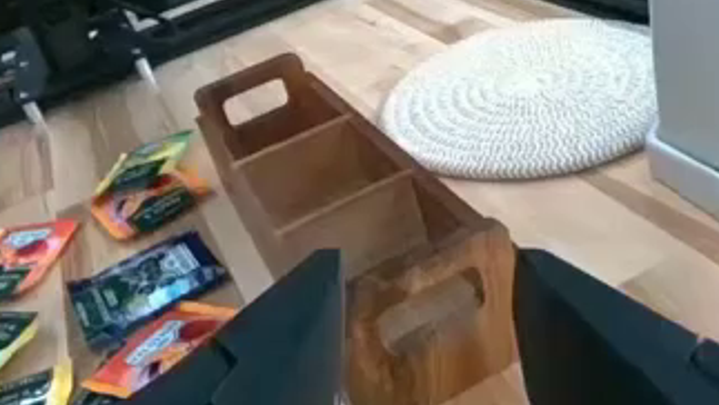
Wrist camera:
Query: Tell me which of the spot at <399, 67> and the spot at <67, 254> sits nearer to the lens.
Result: the spot at <67, 254>
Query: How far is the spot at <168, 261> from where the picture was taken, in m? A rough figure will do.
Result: ~0.40 m
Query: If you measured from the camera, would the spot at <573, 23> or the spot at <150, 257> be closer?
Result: the spot at <150, 257>
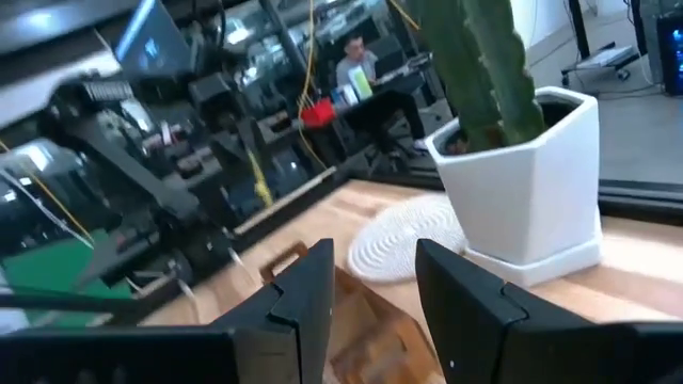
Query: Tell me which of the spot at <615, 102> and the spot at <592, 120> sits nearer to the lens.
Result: the spot at <592, 120>
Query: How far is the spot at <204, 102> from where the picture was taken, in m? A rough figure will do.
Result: ~0.46 m
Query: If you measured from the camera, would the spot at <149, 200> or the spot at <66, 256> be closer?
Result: the spot at <149, 200>
